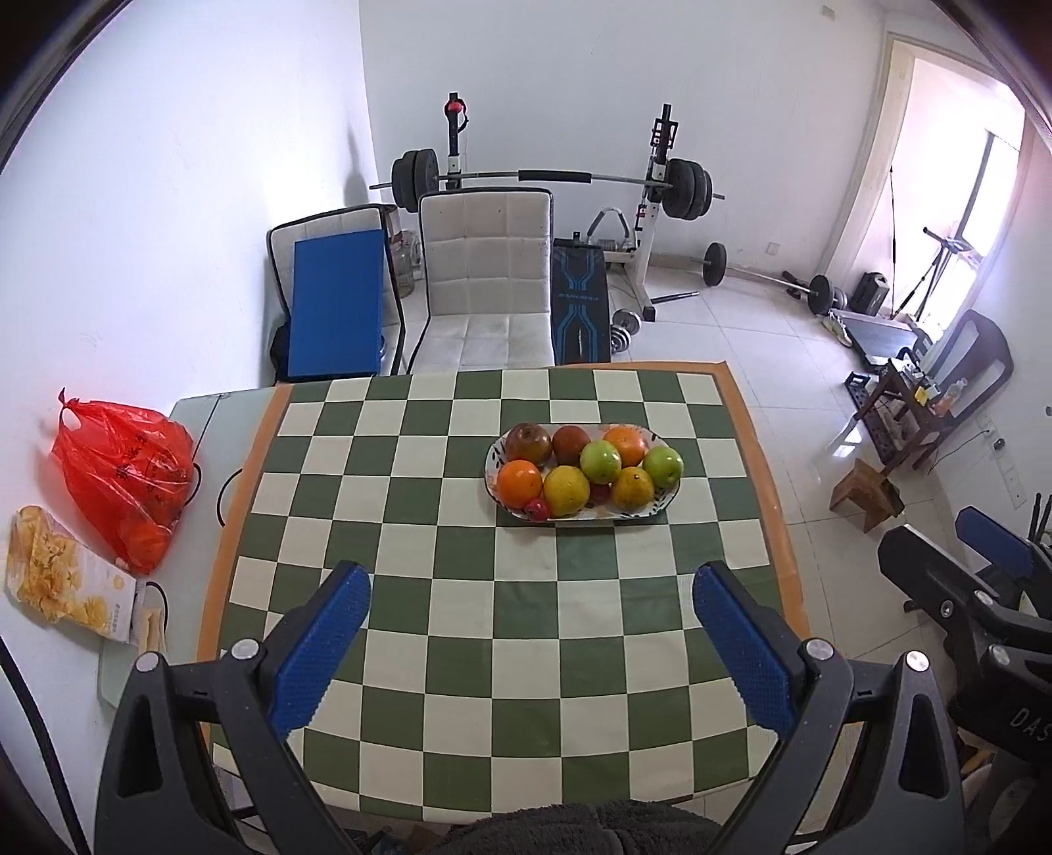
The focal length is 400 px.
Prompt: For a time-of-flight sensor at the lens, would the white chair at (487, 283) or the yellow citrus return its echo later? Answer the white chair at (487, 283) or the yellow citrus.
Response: the white chair

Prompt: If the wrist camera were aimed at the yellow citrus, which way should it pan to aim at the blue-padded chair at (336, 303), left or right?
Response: left

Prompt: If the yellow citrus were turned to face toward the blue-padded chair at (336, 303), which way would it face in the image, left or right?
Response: left

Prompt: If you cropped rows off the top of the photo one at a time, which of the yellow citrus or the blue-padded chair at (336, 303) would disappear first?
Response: the blue-padded chair

